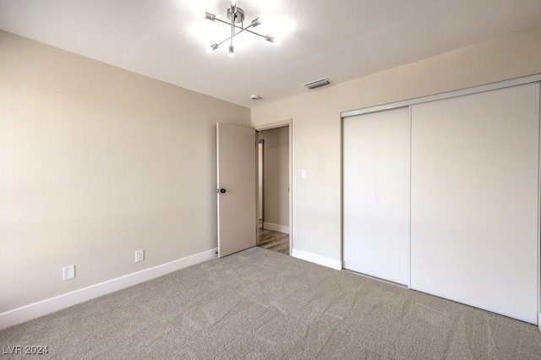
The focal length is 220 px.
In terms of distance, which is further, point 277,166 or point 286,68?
point 277,166

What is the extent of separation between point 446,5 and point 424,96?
919 mm

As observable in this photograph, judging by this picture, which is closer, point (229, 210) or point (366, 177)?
point (366, 177)

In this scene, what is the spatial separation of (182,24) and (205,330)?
2.47 meters

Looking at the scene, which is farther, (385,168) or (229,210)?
(229,210)

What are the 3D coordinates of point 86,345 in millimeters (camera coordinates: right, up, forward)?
(-1372, -1234, 1671)

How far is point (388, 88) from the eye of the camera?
8.49 feet

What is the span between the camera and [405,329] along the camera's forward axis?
183 cm

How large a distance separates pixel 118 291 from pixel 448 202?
359cm

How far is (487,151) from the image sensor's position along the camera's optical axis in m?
2.06

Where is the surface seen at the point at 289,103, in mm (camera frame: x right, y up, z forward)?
(299, 1203, 3520)

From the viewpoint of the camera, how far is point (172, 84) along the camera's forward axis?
2963 mm

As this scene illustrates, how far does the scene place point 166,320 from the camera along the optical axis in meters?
1.95

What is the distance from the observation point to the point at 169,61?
2.37 meters

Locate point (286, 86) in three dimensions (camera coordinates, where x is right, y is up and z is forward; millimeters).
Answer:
(225, 1277, 3061)

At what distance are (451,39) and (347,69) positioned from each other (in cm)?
93

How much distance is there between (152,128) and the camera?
2.78 m

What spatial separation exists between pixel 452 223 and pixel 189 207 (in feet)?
10.2

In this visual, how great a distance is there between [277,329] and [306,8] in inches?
98.0

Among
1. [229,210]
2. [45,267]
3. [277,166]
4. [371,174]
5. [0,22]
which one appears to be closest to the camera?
[0,22]

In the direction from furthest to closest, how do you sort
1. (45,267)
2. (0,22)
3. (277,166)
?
(277,166), (45,267), (0,22)

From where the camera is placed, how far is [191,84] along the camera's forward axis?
117 inches

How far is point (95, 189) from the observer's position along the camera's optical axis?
7.68 ft
